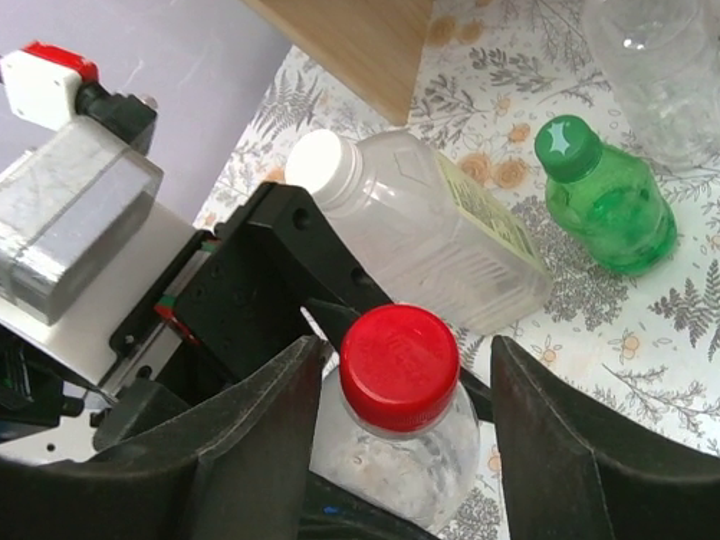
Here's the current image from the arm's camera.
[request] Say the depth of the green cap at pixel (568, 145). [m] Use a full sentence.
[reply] The depth of the green cap at pixel (568, 145) is 0.285 metres.
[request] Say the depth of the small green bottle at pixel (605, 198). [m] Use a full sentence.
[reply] The depth of the small green bottle at pixel (605, 198) is 0.314 metres.
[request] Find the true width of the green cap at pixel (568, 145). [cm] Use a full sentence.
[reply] From the image, the width of the green cap at pixel (568, 145) is estimated at 3.0 centimetres.
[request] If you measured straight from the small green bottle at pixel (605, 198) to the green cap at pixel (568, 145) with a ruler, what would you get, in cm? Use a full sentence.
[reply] A string stretched from the small green bottle at pixel (605, 198) to the green cap at pixel (568, 145) would measure 4.7 centimetres.
